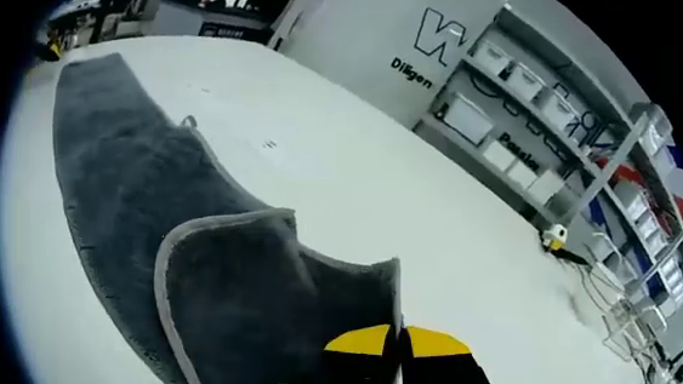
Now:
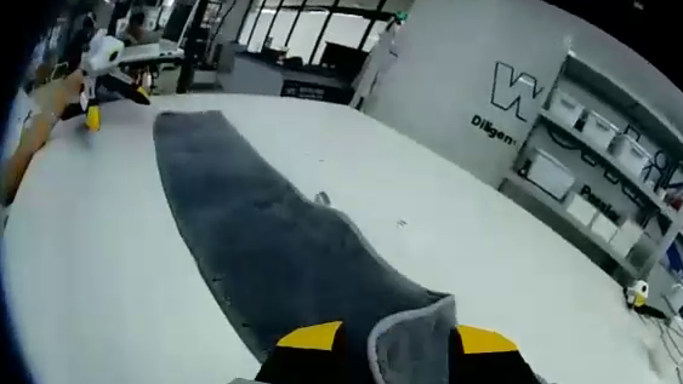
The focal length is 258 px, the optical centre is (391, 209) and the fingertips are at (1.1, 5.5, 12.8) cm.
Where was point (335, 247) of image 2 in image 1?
[182, 165]
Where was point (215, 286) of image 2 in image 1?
[69, 213]
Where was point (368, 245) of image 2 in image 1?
[215, 160]
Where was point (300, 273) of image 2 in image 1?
[142, 192]
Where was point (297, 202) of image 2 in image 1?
[161, 127]
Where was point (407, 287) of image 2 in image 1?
[245, 202]
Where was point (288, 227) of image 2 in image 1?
[143, 150]
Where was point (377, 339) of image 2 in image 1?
[174, 248]
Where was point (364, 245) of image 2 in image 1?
[211, 160]
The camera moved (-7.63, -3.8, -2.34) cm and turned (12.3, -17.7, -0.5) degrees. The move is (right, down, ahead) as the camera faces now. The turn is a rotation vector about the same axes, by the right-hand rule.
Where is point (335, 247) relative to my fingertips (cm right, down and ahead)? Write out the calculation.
Match in image 1: (182, 165)
Lens distortion: too large to triangulate
Estimated depth ≈ 26.7 cm
Right of the camera = (x - centre x) * depth / focal length = (335 - 391) * 26.7 / 258 = -5.8 cm
Down from the camera = (y - centre y) * depth / focal length = (247 - 209) * 26.7 / 258 = 3.9 cm
From the fingertips = (right, down, depth) - fingertips = (-5.8, 3.9, 26.7) - (1.1, 5.5, 12.8) = (-6.9, -1.6, 13.9) cm
Between the fingers? no
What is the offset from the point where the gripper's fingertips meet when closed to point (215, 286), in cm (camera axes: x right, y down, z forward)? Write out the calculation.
Match in image 1: (69, 213)
Lens distortion: too large to triangulate
Estimated depth ≈ 16.7 cm
Right of the camera ≈ -14.3 cm
Down from the camera ≈ 6.2 cm
From the fingertips = (right, down, depth) - fingertips = (-14.3, 6.2, 16.7) - (1.1, 5.5, 12.8) = (-15.4, 0.7, 3.9) cm
Between the fingers? no
